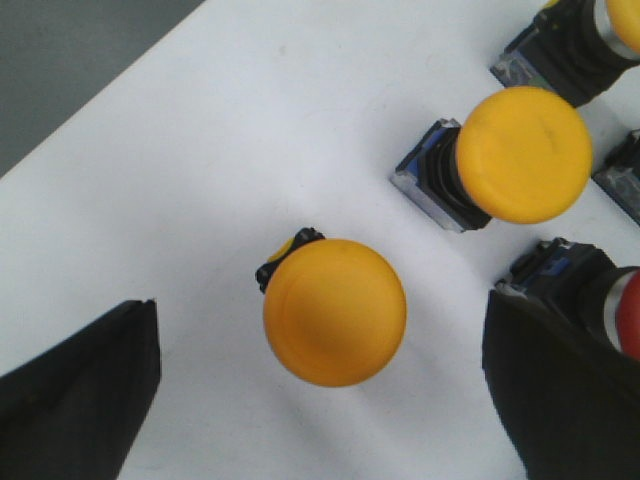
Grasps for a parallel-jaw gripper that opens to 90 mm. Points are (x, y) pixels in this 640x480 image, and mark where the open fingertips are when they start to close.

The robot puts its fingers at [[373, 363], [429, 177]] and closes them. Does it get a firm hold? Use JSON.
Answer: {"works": false, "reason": "slips"}

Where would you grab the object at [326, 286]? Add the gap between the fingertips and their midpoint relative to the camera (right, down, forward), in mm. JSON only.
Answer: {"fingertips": [[247, 362], [397, 237]], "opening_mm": 62, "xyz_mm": [1, 26, 157]}

